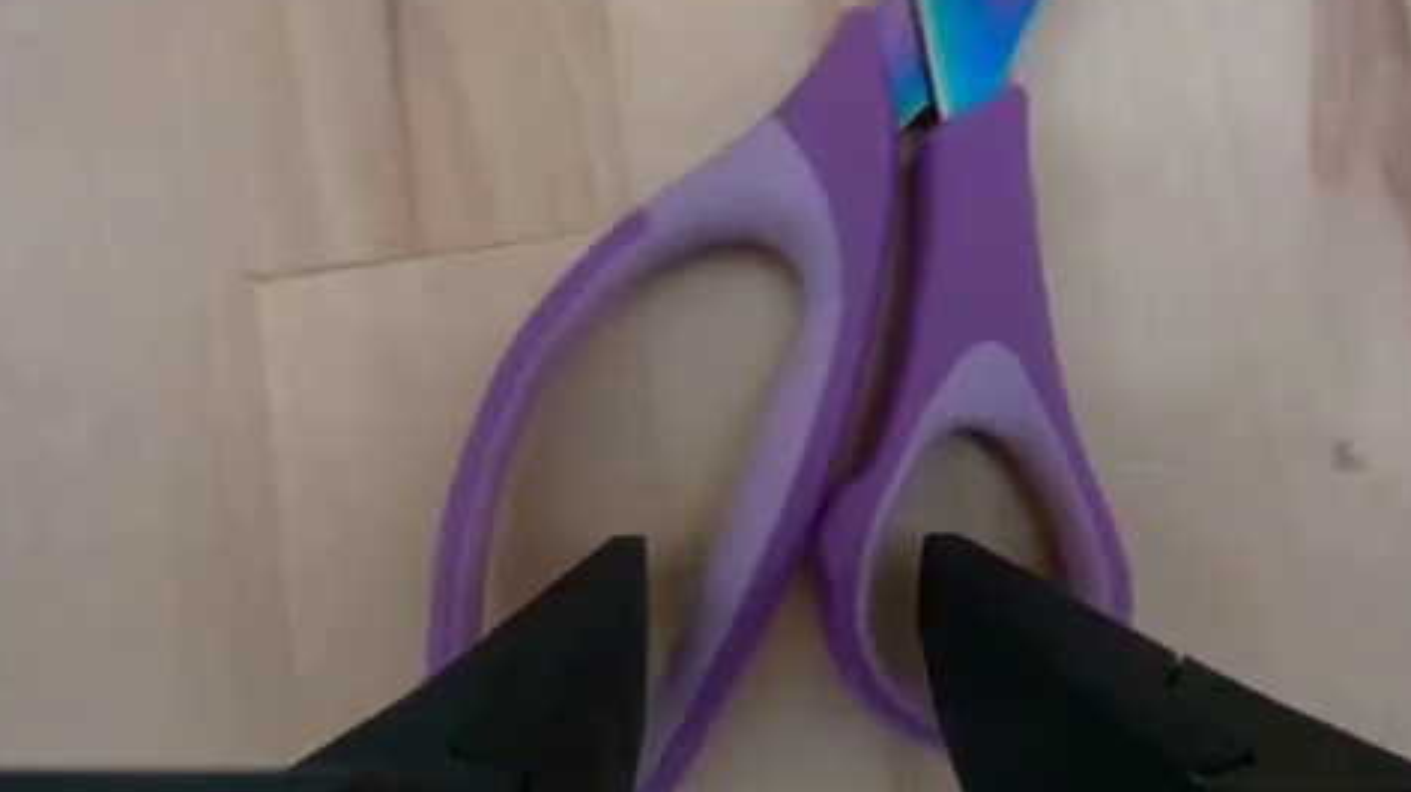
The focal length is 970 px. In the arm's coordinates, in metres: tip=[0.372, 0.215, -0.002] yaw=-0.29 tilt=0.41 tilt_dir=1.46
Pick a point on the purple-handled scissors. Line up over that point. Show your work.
Purple-handled scissors: pixel (772, 488)
Where the gripper would land: (785, 572)
Offset right in the picture ≈ -0.001 m
Offset up in the picture ≈ 0.009 m
Picture right, in the arm's axes = (cos(yaw), sin(yaw)) = (cos(-0.29), sin(-0.29)) = (0.958, -0.286)
Picture up, in the arm's axes = (-sin(yaw), cos(yaw)) = (0.286, 0.958)
Move = offset right × picture right + offset up × picture up = -0.001 × (0.958, -0.286) + 0.009 × (0.286, 0.958) = (0.002, 0.009) m
New position = tip + move = (0.372, 0.215) + (0.002, 0.009) = (0.374, 0.224) m
Length of the move = √(0.002² + 0.009²) = 0.009 m
Lined up before the move (within 0.02 m)? 0.009 < 0.02, so yes
